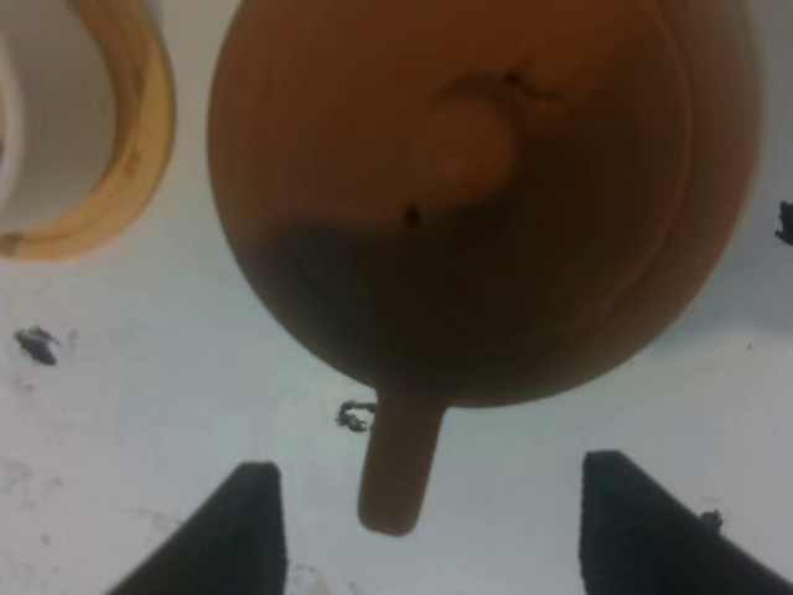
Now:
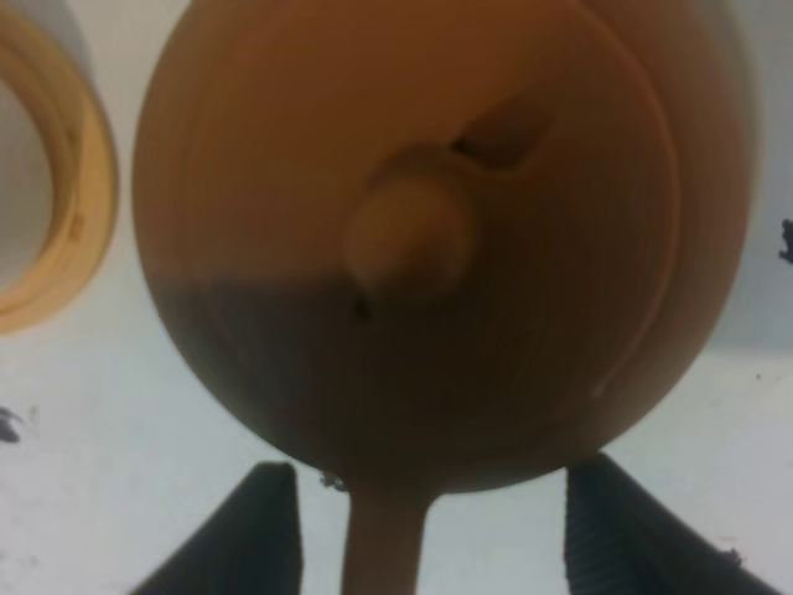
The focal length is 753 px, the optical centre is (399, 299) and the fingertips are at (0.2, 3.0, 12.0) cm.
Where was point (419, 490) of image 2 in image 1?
[437, 395]
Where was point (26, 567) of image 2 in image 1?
[50, 486]
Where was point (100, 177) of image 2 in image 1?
[160, 118]
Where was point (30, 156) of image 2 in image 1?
[100, 93]
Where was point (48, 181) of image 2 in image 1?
[113, 120]
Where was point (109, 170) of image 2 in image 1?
[168, 111]
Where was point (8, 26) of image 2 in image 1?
out of view
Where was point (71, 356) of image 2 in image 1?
[113, 285]
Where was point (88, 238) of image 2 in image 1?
[142, 173]
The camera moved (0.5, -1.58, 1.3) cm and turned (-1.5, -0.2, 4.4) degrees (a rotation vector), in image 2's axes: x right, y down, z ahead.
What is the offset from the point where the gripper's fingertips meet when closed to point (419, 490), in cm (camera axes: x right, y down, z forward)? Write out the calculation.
In image 1: (437, 395)
Lens distortion: small
Corrected for the turn = (437, 395) rotated by (1.5, 0.2, -4.4) degrees = (446, 372)
Parallax in y = 372 − 490 = -118 px
Pixels from centre = 372 − 299 = 73 px
Depth = (focal length × move down − pixels from centre × move ahead) ÷ parallax = (753 × (-1.58) − 73 × 1.3) ÷ (-118) = (-1189.74 − 94.9) ÷ (-118) = -1284.64 ÷ (-118) = 10.9 cm
Right of the camera = (x − centre x) × depth ÷ focal length = (419 − 399) × 10.9 ÷ 753 = 0.3 cm
Down from the camera = (y − centre y) × depth ÷ focal length = (490 − 299) × 10.9 ÷ 753 = 2.8 cm
Offset = (right, down, depth) − fingertips = (0.3, 2.8, 10.9) − (0.2, 3.0, 12.0) = (0.1, -0.2, -1.1) cm
Between the fingers? yes
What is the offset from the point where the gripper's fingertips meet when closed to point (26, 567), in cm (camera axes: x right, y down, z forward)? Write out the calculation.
In image 1: (50, 486)
Lens distortion: small
Corrected for the turn = (50, 486) rotated by (1.5, 0.2, -4.4) degrees = (70, 491)
Parallax in y = 491 − 567 = -76 px
Pixels from centre = 491 − 299 = 192 px
Depth = (focal length × move down − pixels from centre × move ahead) ÷ parallax = (753 × (-1.58) − 192 × 1.3) ÷ (-76) = (-1189.74 − 249.6) ÷ (-76) = -1439.34 ÷ (-76) = 18.9 cm
Right of the camera ≈ -9.2 cm
Down from the camera ≈ 6.6 cm
Offset = (right, down, depth) − fingertips = (-9.2, 6.6, 18.9) − (0.2, 3.0, 12.0) = (-9.4, 3.6, 6.9) cm
Between the fingers? no
